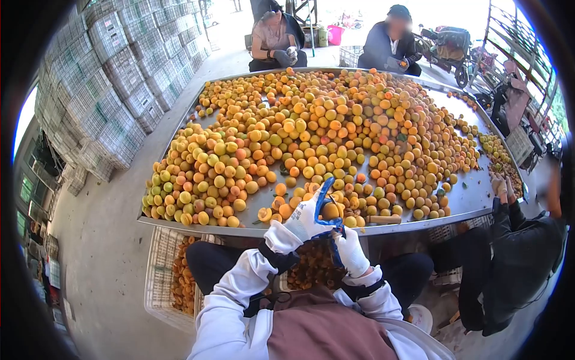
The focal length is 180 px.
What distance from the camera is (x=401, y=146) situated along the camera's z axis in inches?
24.93

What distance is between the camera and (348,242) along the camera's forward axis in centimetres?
38.3

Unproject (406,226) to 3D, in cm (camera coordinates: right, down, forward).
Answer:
(34.7, 14.5, 48.0)

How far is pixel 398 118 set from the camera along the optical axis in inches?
25.28

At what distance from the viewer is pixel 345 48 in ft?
5.345

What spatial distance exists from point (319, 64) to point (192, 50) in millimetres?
1936

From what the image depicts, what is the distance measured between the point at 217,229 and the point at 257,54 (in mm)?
1191

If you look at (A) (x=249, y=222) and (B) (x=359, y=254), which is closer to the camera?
(B) (x=359, y=254)

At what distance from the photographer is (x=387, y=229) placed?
48.5cm

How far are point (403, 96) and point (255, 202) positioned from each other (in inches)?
28.81

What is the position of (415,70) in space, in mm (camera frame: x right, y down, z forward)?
(891, -802, 955)

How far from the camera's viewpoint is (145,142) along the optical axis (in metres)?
1.445

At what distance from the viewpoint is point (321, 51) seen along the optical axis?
2.046 m

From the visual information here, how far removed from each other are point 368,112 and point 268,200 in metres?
0.556

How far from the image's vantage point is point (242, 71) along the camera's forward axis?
6.590ft

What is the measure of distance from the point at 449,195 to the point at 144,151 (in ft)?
7.610

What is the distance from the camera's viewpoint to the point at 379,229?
19.29 inches

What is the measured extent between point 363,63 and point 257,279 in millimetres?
1500

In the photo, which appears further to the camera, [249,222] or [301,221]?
[249,222]

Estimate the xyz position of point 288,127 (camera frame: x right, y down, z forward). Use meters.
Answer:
(-0.023, -0.201, 0.688)
